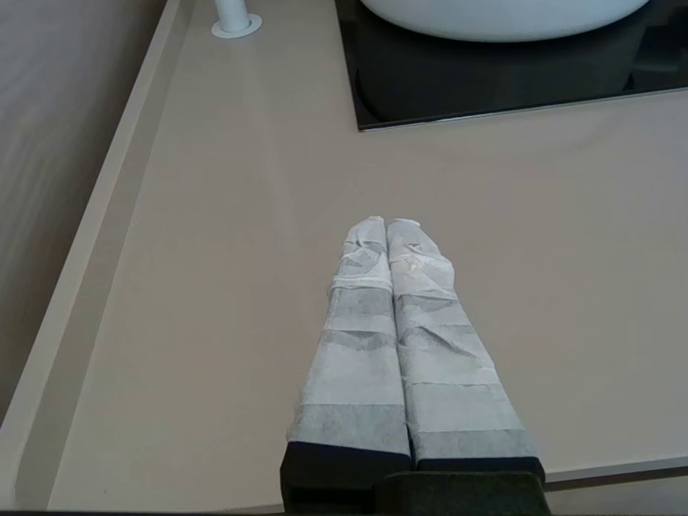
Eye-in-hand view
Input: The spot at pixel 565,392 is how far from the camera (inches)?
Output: About 9.8 in
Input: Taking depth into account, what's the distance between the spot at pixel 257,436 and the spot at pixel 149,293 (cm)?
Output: About 12.9 cm
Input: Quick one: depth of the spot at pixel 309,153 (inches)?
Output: About 15.2 in
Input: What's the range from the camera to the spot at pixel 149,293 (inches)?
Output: About 12.6 in
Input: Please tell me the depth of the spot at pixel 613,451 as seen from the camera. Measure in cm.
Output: About 22.9 cm
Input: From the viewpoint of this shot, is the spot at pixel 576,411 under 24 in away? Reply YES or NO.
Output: YES
